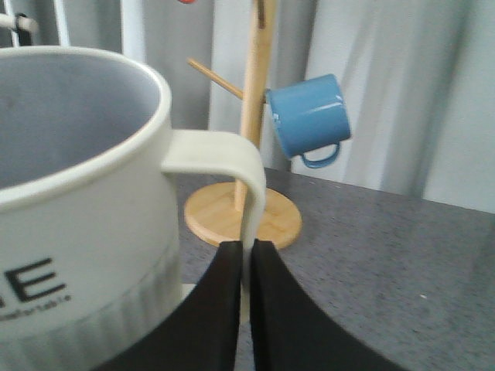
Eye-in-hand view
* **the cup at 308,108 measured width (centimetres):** 6.8
